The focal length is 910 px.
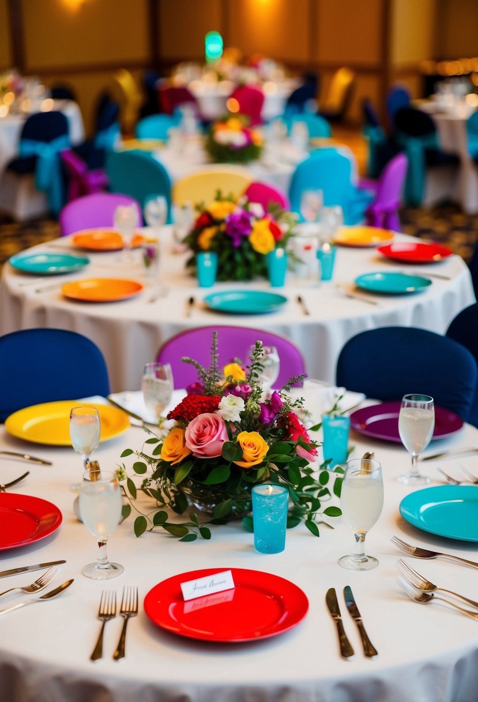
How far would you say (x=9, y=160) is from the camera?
8672 mm

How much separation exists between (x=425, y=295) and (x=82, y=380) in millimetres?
1439

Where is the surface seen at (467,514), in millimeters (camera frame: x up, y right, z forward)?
(-337, 472, 1881)

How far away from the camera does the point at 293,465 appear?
1.77 metres

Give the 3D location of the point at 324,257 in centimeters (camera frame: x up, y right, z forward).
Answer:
(37, 35, 366)

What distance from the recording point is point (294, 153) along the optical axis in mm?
7148

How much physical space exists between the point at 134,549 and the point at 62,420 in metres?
0.73

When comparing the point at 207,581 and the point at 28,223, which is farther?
the point at 28,223

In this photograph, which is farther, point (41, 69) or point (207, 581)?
point (41, 69)

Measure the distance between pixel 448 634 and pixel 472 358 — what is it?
1417 mm

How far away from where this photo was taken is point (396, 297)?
3.57 m

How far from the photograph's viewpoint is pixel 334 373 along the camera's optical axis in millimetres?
3543

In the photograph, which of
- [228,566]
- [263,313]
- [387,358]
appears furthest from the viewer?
[263,313]

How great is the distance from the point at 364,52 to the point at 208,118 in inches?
131

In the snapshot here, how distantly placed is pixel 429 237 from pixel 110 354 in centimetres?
524

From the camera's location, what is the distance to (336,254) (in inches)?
164

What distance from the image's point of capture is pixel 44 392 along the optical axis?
2895 millimetres

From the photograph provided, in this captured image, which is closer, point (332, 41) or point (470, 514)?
point (470, 514)

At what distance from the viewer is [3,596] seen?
5.11 feet

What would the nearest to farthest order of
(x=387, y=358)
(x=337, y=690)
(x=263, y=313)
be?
(x=337, y=690)
(x=387, y=358)
(x=263, y=313)

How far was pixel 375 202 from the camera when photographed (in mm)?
6059

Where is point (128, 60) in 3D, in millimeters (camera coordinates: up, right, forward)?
(5087, -1930, 15930)

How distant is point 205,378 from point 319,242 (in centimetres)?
207
